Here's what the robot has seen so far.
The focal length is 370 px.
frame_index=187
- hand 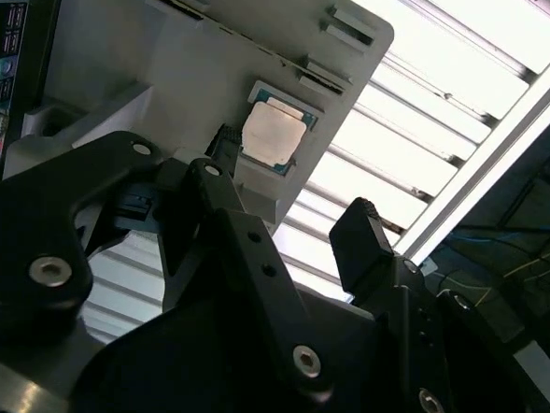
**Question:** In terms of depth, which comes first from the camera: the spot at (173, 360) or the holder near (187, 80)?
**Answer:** spot at (173, 360)

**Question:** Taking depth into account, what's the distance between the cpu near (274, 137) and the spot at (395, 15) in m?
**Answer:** 0.120

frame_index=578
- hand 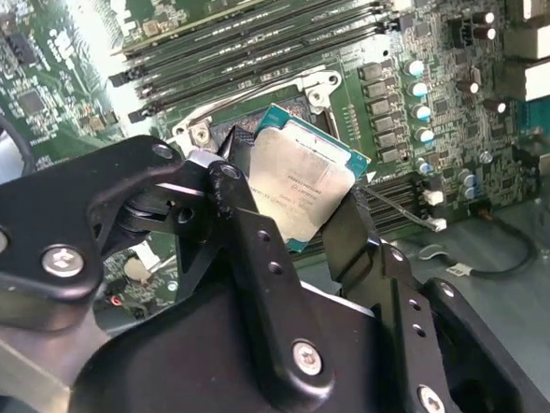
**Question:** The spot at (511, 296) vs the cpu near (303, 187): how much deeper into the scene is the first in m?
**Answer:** 0.047

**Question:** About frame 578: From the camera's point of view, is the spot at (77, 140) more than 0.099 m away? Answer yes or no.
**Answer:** yes

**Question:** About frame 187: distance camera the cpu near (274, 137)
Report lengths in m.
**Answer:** 0.278

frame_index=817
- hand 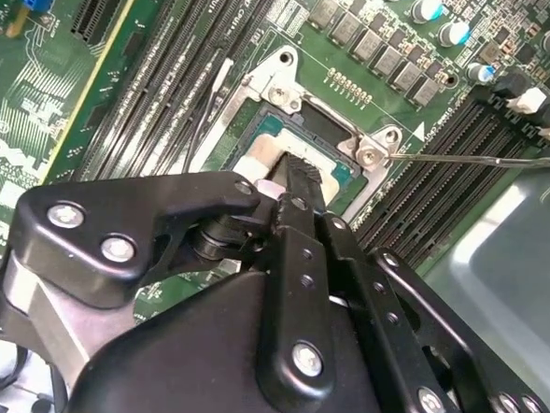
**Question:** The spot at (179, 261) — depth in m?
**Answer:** 0.108

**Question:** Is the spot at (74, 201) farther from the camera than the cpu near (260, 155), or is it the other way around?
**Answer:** cpu near (260, 155)

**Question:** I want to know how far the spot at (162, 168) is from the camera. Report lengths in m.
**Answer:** 0.160

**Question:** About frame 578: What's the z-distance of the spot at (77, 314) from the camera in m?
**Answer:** 0.060

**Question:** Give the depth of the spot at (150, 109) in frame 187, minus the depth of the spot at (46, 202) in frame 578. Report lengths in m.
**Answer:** 0.213

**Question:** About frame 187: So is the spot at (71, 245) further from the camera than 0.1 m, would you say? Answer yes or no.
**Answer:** no

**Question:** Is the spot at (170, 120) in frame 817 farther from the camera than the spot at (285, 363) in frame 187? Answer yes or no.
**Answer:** yes

